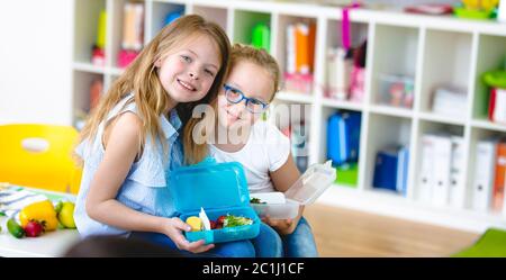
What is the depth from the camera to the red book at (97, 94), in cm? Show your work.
Edges: (97, 79), (94, 107)
Actual span across the line of sight ≈ 13.6 cm
Apparent span = √((97 − 94)² + (107 − 79)²) = 28 px
Focal length ≈ 920 px
Distance = focal length × actual span / apparent span = 920 × 13.6 / 28 = 446.9 cm
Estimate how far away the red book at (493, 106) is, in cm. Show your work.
Edges: (493, 87), (490, 120)
Actual span across the line of sight ≈ 12.8 cm
Apparent span = √((493 − 490)² + (120 − 87)²) = 33 px
Distance = focal length × actual span / apparent span = 920 × 12.8 / 33 = 356.8 cm
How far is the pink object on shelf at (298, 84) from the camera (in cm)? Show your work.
Edges: (284, 83), (312, 83)
Actual span across the line of sight ≈ 12.1 cm
Apparent span = 312 − 284 = 28 px
Distance = focal length × actual span / apparent span = 920 × 12.1 / 28 = 397.6 cm
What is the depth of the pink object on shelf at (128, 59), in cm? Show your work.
Edges: (117, 54), (138, 54)
Actual span across the line of sight ≈ 9.5 cm
Apparent span = 138 − 117 = 21 px
Distance = focal length × actual span / apparent span = 920 × 9.5 / 21 = 416.2 cm
